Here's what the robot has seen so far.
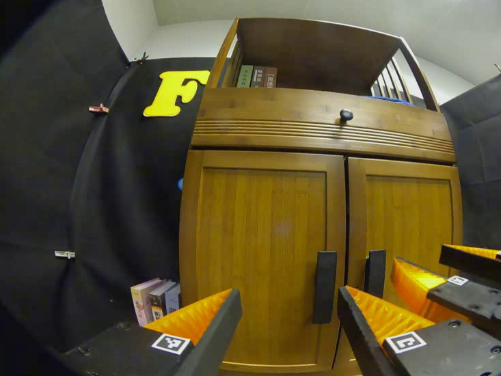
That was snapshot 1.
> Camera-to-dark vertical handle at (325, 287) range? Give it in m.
0.288
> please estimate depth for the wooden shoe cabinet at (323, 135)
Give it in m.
0.369
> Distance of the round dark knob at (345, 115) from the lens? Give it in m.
0.353
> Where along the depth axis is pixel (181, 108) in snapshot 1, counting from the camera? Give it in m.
0.901
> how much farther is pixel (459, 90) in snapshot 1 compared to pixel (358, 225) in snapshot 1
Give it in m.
0.762
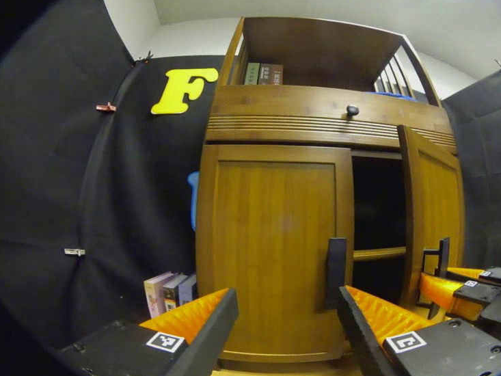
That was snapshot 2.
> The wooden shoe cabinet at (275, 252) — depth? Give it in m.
0.361
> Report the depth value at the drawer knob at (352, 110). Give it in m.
0.364
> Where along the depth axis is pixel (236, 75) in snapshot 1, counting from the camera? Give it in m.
0.666
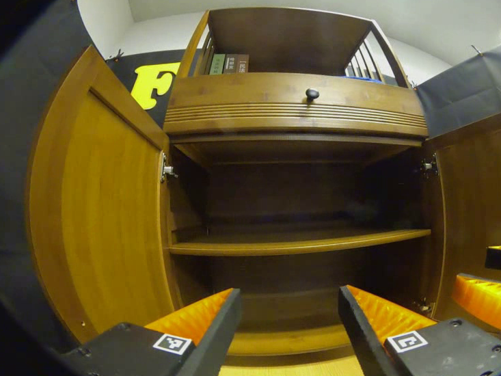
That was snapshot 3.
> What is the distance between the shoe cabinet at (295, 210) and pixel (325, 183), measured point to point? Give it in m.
0.149
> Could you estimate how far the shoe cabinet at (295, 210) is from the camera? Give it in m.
0.724
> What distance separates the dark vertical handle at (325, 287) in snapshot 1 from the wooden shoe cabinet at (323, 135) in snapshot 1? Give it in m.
0.295
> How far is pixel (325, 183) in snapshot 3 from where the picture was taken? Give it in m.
0.714
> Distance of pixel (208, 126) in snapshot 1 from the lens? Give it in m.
0.395
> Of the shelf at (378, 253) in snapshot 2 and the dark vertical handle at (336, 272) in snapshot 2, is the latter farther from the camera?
nope
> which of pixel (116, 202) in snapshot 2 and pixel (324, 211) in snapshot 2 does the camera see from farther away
pixel (116, 202) in snapshot 2
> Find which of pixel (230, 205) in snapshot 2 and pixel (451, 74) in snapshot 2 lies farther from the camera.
pixel (451, 74) in snapshot 2
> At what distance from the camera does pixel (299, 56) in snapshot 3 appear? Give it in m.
0.746
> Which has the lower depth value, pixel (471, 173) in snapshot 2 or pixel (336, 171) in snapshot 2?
pixel (336, 171) in snapshot 2
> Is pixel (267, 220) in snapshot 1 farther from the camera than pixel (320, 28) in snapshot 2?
nope
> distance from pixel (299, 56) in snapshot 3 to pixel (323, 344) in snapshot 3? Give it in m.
1.114
